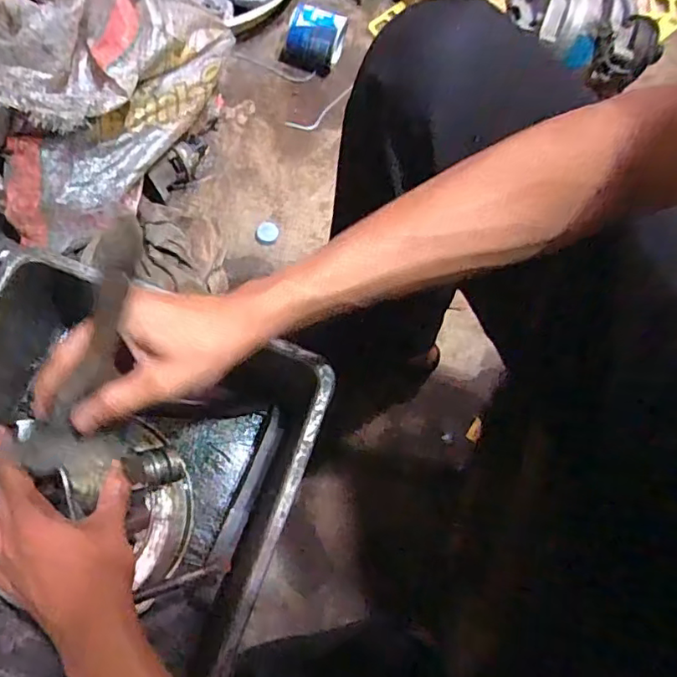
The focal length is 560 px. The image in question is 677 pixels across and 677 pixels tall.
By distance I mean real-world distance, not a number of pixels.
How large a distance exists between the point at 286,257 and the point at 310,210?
0.09 metres

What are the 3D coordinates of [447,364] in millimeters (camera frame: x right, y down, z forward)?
(142, 40, 823)

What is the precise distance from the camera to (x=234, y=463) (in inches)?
21.32

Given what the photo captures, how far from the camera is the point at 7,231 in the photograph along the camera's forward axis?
0.74 m

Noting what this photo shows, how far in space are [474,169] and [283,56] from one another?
68.3 cm

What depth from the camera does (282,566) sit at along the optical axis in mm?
684

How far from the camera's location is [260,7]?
843 millimetres

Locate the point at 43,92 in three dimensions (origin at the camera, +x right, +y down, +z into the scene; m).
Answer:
(-0.359, -0.297, 0.632)

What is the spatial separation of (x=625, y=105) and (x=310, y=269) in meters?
0.17

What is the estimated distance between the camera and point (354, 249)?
13.22 inches

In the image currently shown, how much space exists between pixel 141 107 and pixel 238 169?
0.553ft

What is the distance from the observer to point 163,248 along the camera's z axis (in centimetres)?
71.4

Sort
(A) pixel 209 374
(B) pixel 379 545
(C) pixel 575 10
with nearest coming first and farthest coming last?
(A) pixel 209 374 → (B) pixel 379 545 → (C) pixel 575 10

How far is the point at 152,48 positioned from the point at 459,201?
1.809 ft

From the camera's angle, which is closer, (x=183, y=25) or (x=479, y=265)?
(x=479, y=265)

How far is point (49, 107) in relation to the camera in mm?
637

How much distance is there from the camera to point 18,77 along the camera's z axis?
2.033 feet

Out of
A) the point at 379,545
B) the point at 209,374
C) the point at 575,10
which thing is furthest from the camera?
the point at 575,10

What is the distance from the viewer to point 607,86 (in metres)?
0.85

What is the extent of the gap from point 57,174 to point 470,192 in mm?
590

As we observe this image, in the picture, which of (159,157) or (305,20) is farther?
(305,20)

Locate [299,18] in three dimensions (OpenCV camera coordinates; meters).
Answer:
(-0.069, -0.470, 0.853)

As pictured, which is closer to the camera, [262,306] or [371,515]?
[262,306]
